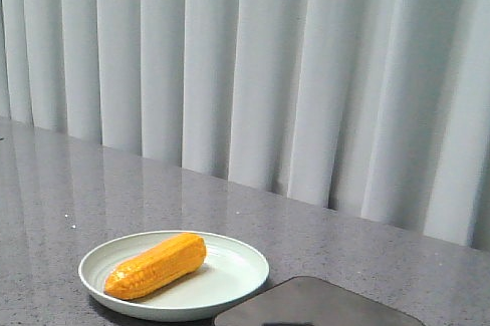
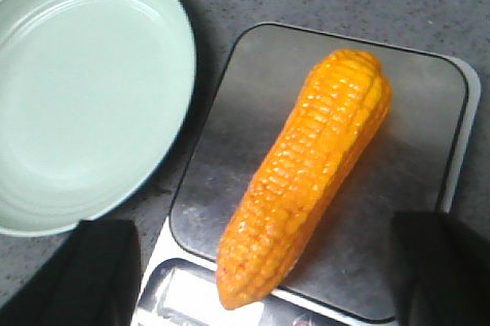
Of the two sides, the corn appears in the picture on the right.
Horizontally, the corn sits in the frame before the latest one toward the left.
